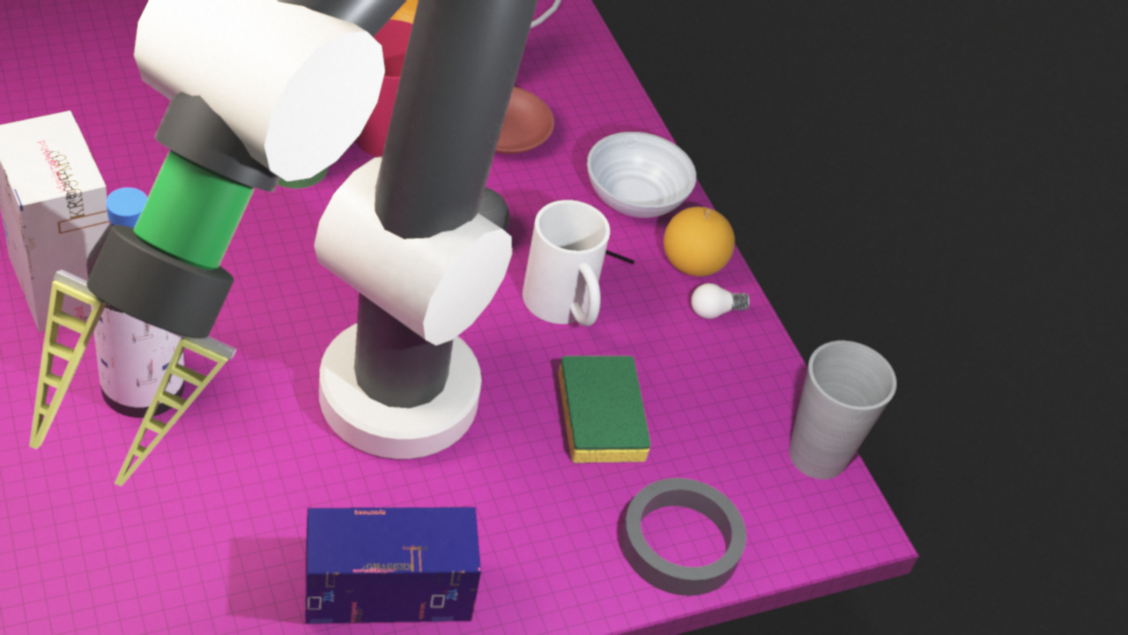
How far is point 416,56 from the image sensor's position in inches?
43.20

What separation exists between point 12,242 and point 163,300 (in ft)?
1.495

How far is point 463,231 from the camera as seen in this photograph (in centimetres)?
117.6

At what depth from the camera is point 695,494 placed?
1311 mm

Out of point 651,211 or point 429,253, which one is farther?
point 651,211

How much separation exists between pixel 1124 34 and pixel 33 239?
2.781 metres

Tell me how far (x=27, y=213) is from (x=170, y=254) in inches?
13.46

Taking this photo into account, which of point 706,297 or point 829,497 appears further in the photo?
point 706,297

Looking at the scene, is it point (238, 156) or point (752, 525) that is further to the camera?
point (752, 525)

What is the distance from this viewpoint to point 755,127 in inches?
119.92

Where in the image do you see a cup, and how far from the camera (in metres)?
(832, 421), 1.299 metres

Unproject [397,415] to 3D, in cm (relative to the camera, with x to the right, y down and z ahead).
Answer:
(-13.8, 8.1, 130.4)

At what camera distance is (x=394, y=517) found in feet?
3.914

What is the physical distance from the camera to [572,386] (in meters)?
1.366

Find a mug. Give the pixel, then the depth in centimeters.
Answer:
[562, 272], 139.7 centimeters

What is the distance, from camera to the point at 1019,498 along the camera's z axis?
8.259 feet

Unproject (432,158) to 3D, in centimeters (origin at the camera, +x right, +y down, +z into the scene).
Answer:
(-9.5, -11.4, 112.8)

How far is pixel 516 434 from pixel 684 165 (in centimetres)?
36.9

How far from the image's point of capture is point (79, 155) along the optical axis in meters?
1.288
